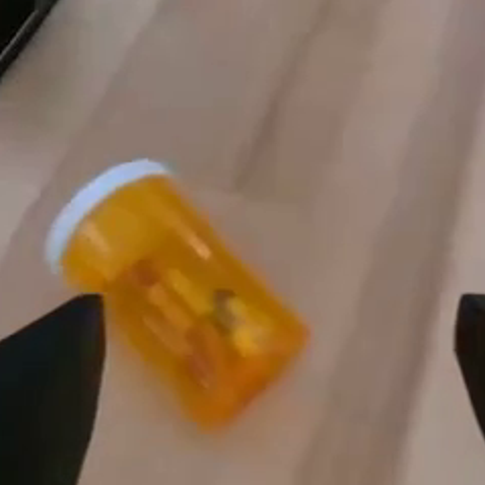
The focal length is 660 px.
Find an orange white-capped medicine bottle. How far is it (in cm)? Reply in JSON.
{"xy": [139, 252], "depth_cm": 17.9}
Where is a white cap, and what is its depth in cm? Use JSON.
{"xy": [124, 173], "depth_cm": 18.2}
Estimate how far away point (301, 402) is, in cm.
18.6
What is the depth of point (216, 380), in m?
0.177
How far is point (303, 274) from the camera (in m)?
0.208
